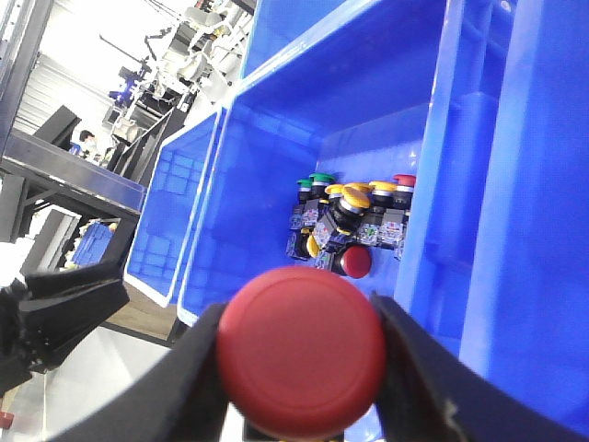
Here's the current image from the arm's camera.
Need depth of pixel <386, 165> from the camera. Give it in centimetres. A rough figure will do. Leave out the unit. 56
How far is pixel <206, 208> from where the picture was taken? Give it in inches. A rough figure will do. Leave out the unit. 24
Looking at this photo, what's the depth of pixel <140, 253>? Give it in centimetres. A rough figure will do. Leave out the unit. 100
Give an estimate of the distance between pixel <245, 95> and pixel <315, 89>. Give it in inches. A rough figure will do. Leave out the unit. 5
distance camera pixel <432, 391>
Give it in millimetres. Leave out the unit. 73
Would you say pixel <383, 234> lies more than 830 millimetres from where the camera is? no
